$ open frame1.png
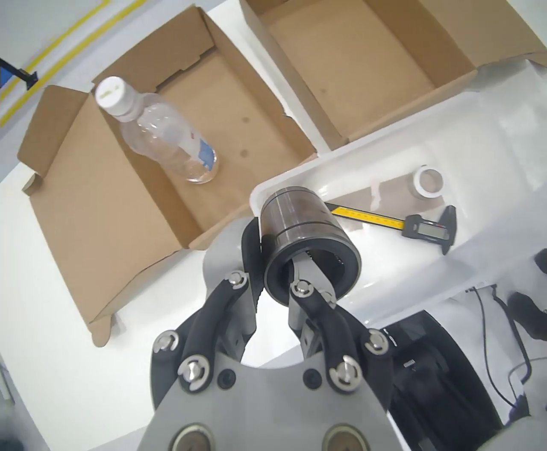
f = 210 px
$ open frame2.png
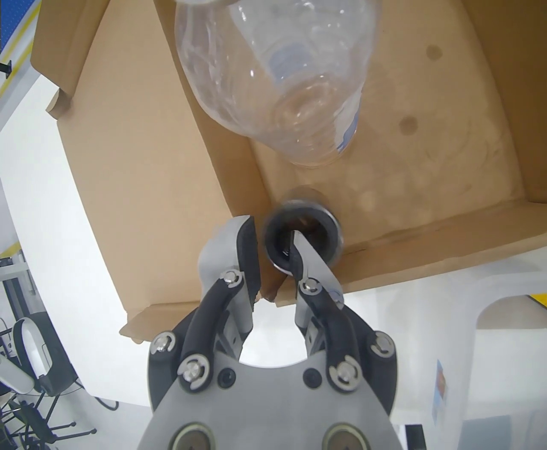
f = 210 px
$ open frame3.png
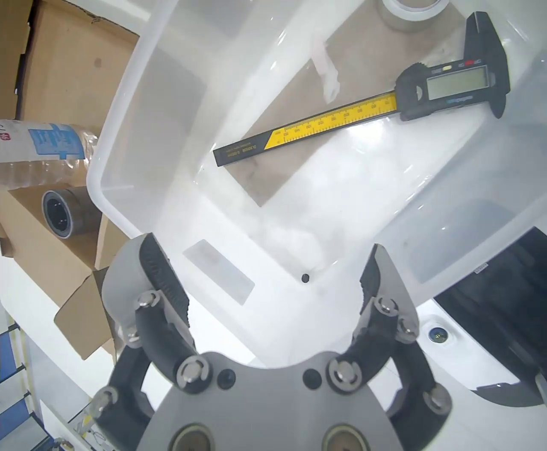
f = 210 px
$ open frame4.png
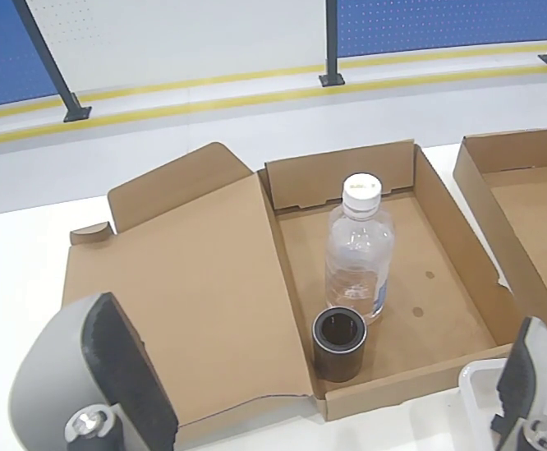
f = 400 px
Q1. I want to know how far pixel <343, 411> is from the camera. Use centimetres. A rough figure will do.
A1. Around 34 centimeters.

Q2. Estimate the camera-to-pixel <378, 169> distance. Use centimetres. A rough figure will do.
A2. Somewhere near 55 centimeters.

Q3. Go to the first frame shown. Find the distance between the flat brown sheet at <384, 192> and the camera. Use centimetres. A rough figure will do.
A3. Roughly 31 centimeters from the viewpoint.

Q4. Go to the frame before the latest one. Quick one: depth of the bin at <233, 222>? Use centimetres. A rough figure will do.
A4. I'd estimate 22 centimeters.

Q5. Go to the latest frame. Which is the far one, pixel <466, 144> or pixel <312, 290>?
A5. That would be pixel <466, 144>.

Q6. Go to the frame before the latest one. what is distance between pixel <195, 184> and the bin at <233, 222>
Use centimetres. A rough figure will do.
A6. Estimated: 6 centimeters.

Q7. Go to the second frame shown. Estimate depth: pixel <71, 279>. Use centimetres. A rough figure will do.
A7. Pixel <71, 279> sits about 35 centimeters away.

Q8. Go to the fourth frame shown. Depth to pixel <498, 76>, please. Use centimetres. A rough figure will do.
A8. Pixel <498, 76> sits about 240 centimeters away.

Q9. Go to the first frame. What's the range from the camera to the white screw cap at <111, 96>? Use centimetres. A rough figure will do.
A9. The white screw cap at <111, 96> sits about 16 centimeters away.

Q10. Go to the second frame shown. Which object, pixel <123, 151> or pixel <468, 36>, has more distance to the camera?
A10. Pixel <123, 151> is further away.

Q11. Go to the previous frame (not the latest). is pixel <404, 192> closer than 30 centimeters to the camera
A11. Yes

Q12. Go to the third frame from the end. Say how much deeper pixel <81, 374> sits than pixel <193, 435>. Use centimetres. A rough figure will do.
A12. Pixel <81, 374> is 36 centimeters farther back.

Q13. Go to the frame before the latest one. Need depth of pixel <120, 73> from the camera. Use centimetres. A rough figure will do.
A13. About 21 centimeters.

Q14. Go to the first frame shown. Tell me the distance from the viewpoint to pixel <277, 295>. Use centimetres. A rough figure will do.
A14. I'd estimate 13 centimeters.

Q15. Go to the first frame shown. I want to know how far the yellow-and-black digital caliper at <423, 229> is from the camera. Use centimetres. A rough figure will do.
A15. 29 centimeters from the camera.

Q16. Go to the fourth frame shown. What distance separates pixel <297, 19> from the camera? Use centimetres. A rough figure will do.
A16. That's 232 centimeters.

